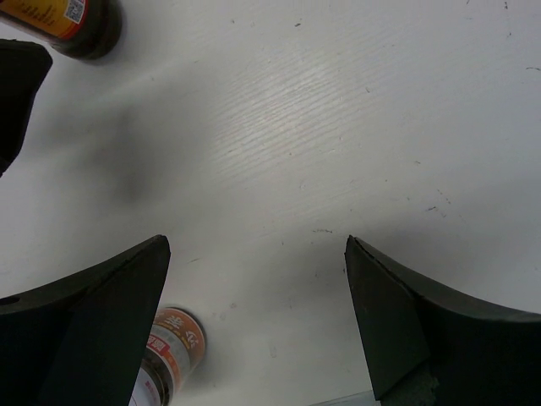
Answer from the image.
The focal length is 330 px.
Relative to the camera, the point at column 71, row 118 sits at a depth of 30 centimetres.
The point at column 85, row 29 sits 24 centimetres from the camera.
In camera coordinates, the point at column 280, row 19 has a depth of 25 centimetres.
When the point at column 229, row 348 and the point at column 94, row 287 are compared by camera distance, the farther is the point at column 229, row 348.
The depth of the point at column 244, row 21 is 26 centimetres.
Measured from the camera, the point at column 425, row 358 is 7 centimetres away.
